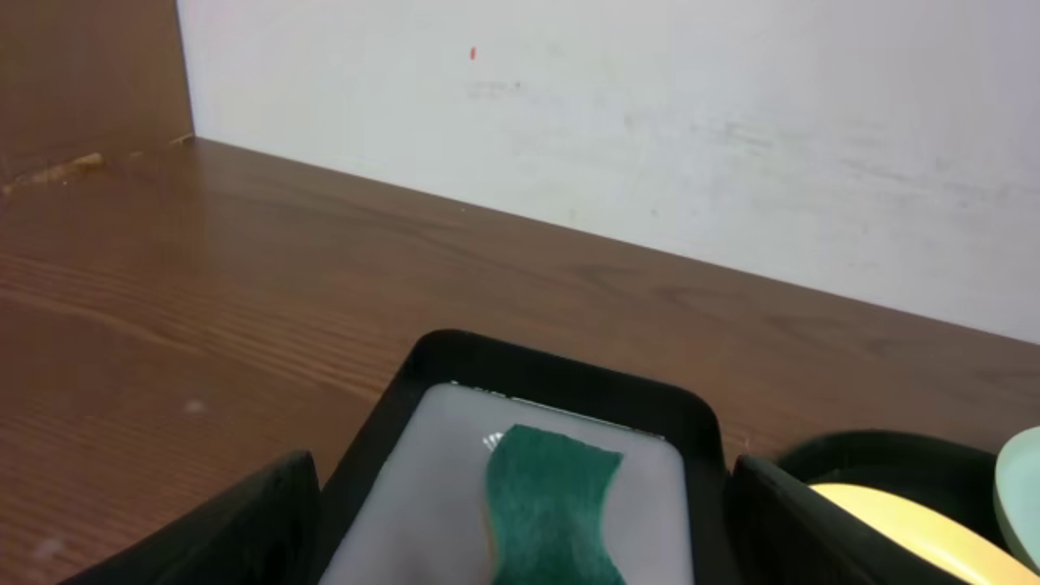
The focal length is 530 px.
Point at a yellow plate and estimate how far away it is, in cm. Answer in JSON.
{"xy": [927, 533], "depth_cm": 29.6}
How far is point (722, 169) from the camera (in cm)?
55.3
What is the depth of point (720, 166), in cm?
55.2
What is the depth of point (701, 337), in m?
0.467
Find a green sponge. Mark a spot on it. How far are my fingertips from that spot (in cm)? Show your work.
Where the fingertips would meet: pixel (519, 480), depth: about 9.5 cm
Green sponge: pixel (550, 473), depth: about 26.9 cm
Ahead = object depth - fingertip depth = 26.9 - 9.5 = 17.4 cm
Right of the fingertips: about 1.4 cm
Down from the fingertips: about 5.8 cm
Straight-line distance = sqrt(ahead^2 + right^2 + down^2) = sqrt(17.4^2 + 1.4^2 + 5.8^2) = 18.4 cm
